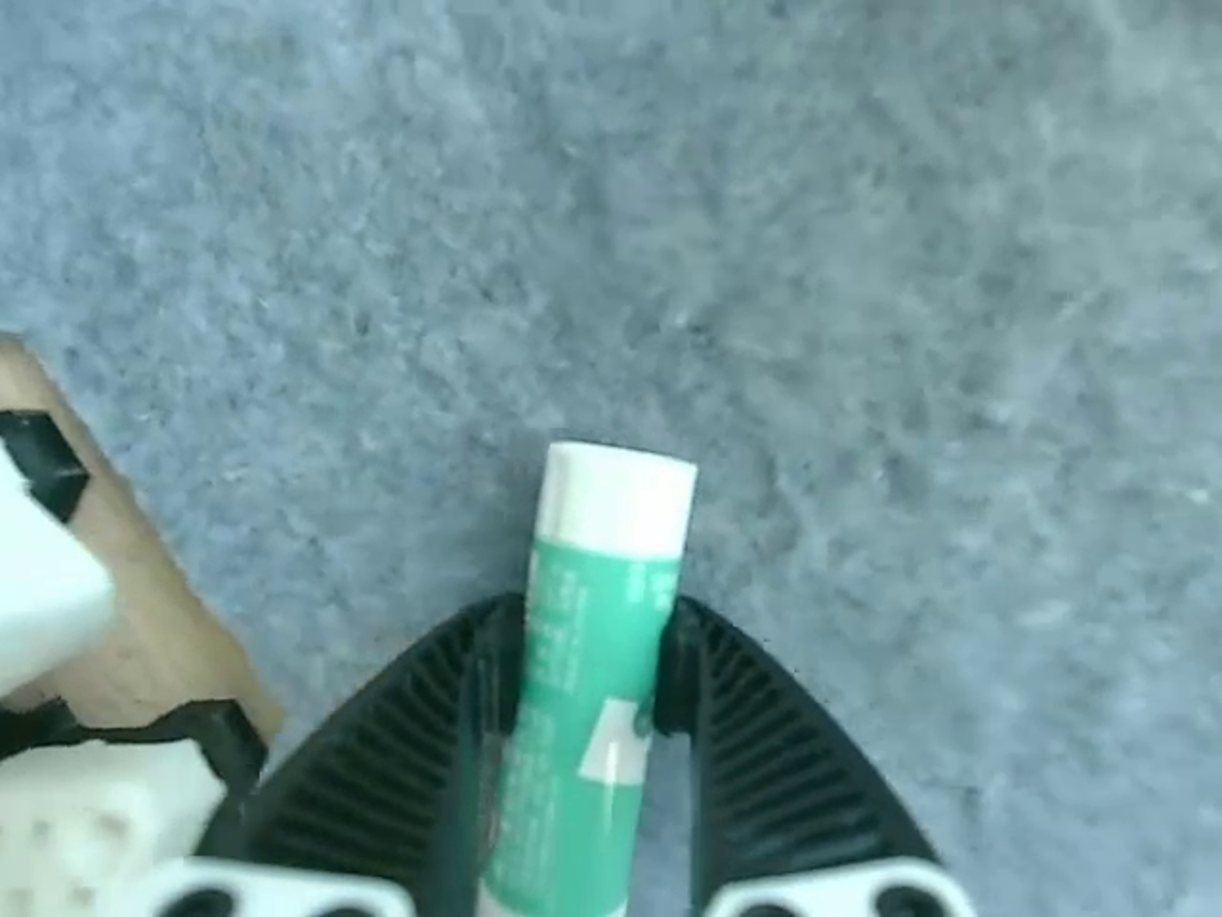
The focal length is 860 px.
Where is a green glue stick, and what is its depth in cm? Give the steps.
Position in the image: (594, 575)
Edges: (524, 674), (654, 695)
Size in pixels = √((654 − 524)² + (695 − 674)²) = 132 px
Real size ≈ 1.8 cm
Distance from the camera = focal length × real size ÷ size in pixels = 860 × 1.8 ÷ 132 = 11.7 cm
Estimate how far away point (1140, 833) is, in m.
0.137
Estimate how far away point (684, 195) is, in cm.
14.2
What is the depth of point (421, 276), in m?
0.156
